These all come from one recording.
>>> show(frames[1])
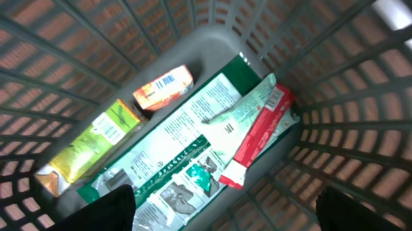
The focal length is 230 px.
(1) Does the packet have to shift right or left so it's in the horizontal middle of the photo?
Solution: Right
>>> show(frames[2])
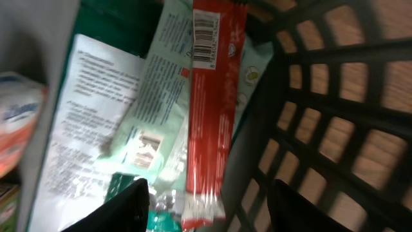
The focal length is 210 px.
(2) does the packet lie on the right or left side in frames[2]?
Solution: Left
